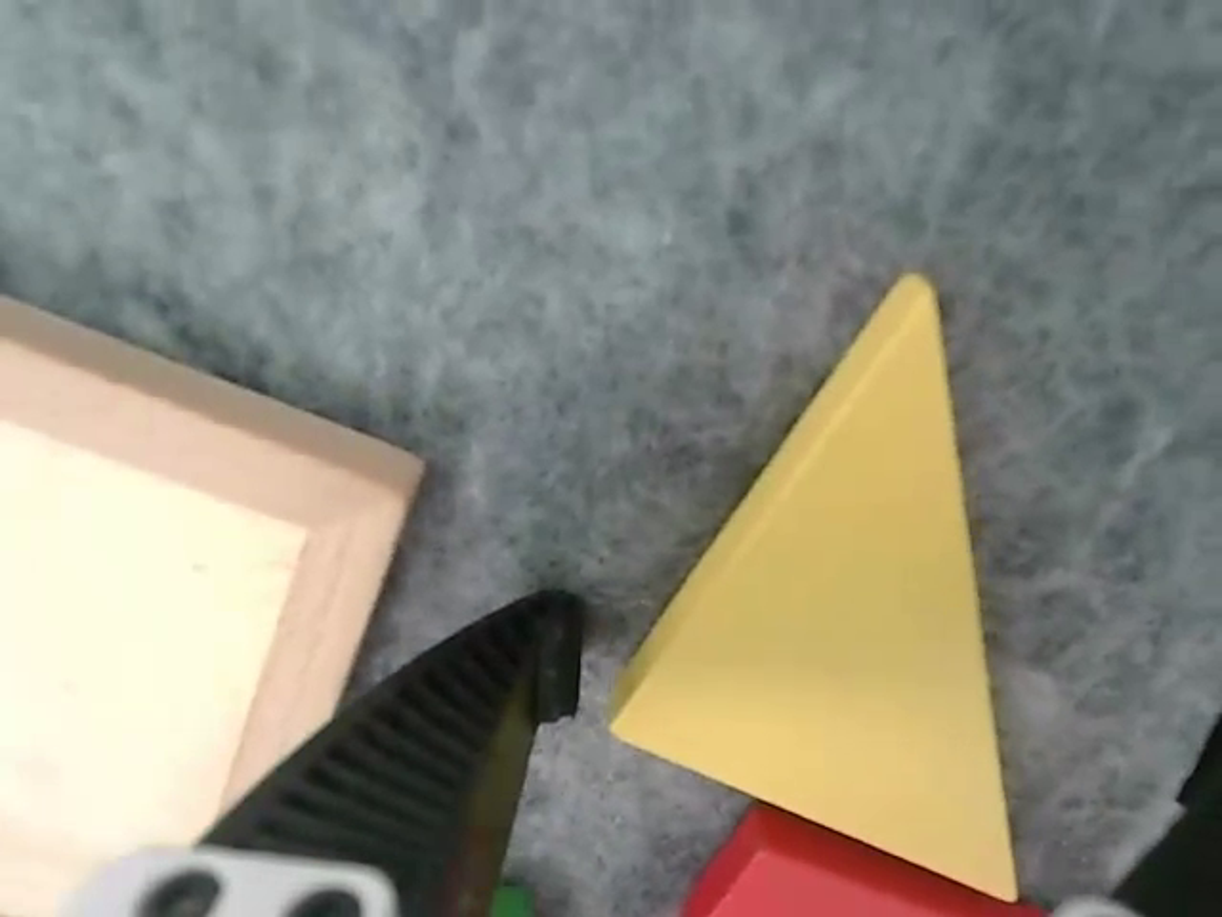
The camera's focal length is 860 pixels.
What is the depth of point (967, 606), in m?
0.108
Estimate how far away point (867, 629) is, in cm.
11.0
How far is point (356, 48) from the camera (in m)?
0.092
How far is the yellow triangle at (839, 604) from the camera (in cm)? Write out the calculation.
True size: about 4.1 cm
Endpoints: (652, 630), (976, 586)
Size in the image = sqrt((976 - 652)^2 + (630 - 586)^2) = 327 px
Distance from the camera = focal length * true size / size in the image = 860 * 4.1 / 327 = 10.8 cm
